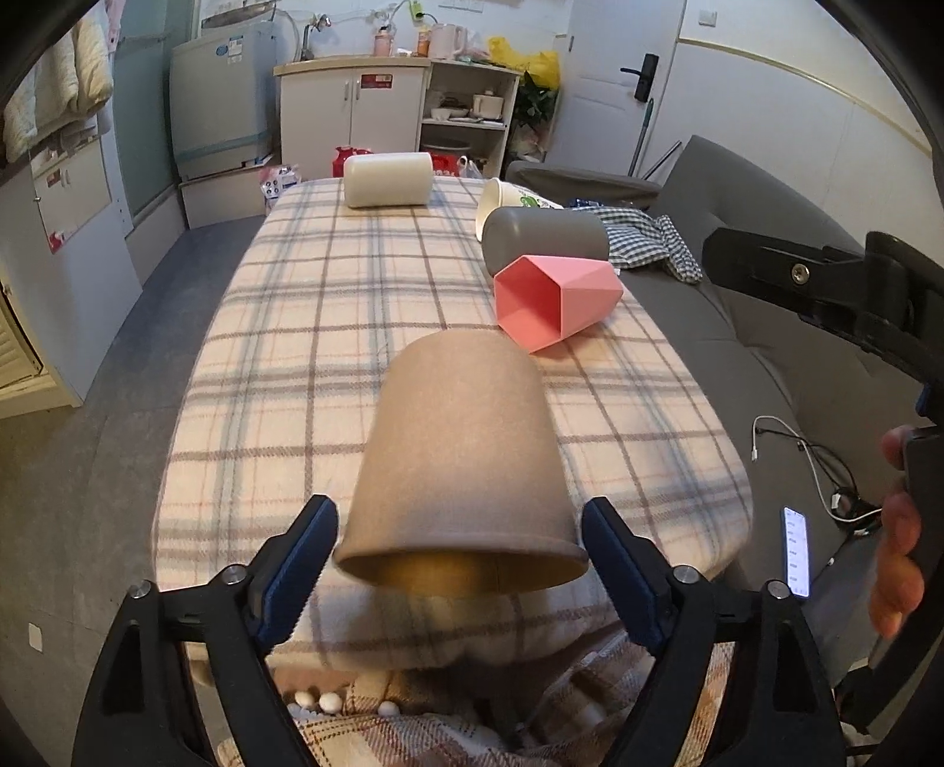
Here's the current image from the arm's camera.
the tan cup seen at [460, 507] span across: 69 mm
